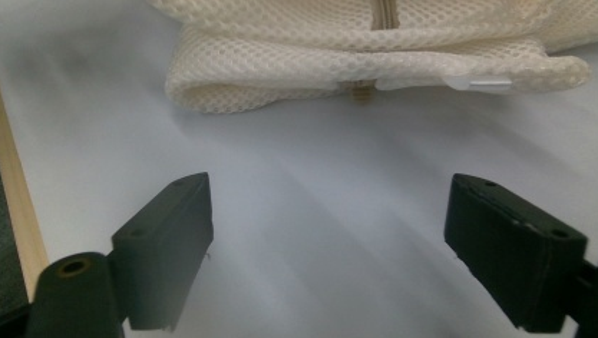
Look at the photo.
**Question:** Which one's further back, the spot at pixel (575, 307) or the zipper at (383, 13)?
**Answer:** The zipper at (383, 13)

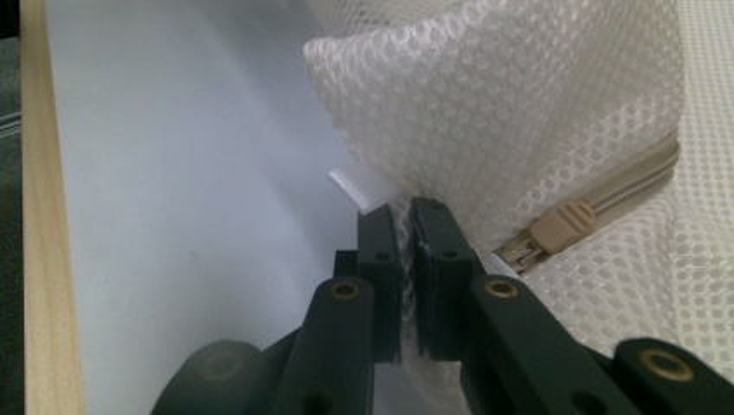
**Question:** Which one's further back, the spot at pixel (452, 102) or the spot at pixel (283, 206)?
**Answer:** The spot at pixel (283, 206)

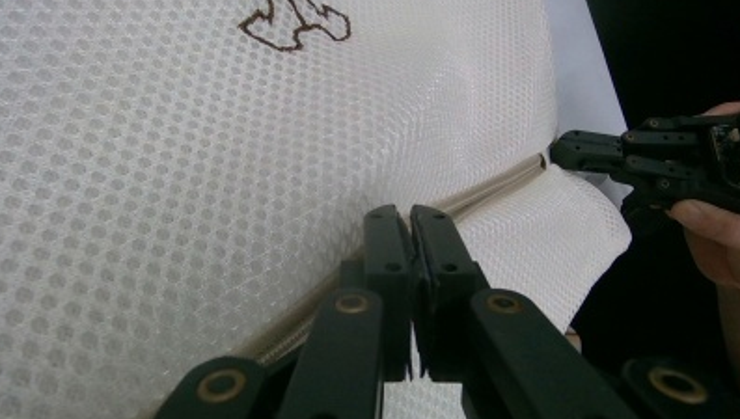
**Question:** Which one's further back, the spot at pixel (483, 306) or the zipper at (491, 189)?
**Answer:** The zipper at (491, 189)

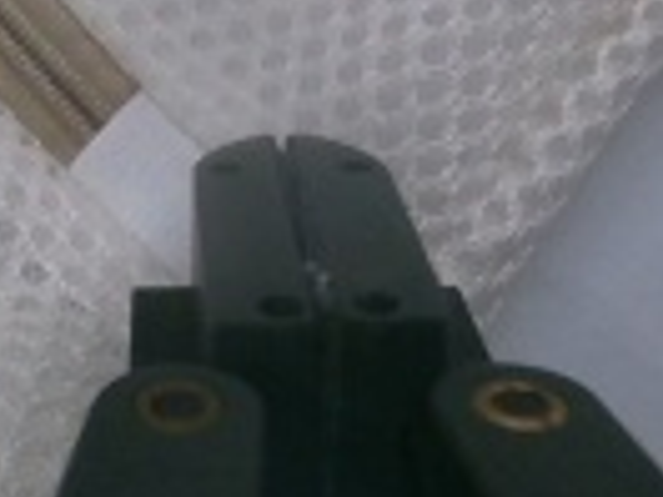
**Question:** Which one's further back, the spot at pixel (273, 374) or the spot at pixel (233, 27)?
**Answer:** The spot at pixel (233, 27)

